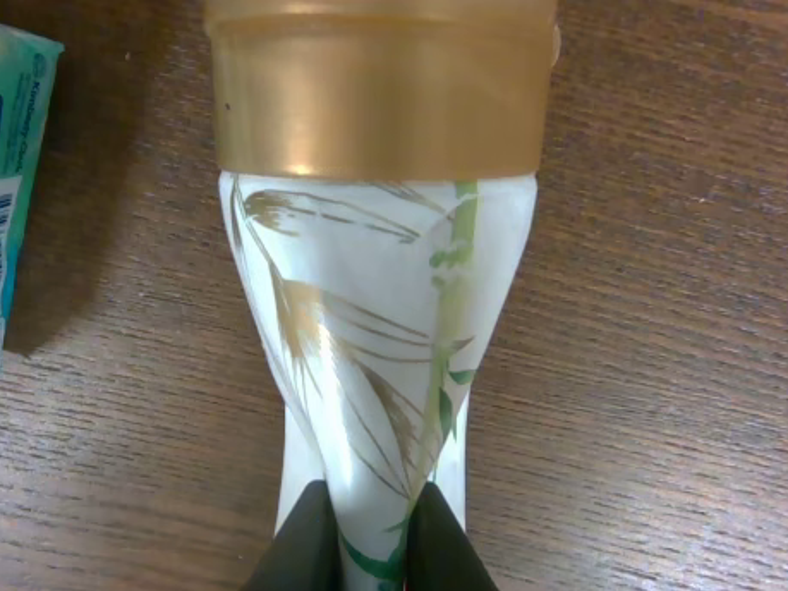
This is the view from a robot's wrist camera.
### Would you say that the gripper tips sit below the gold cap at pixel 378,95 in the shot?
Yes

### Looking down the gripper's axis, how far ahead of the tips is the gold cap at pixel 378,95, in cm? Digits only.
0.9

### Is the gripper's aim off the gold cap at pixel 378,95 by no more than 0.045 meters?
No

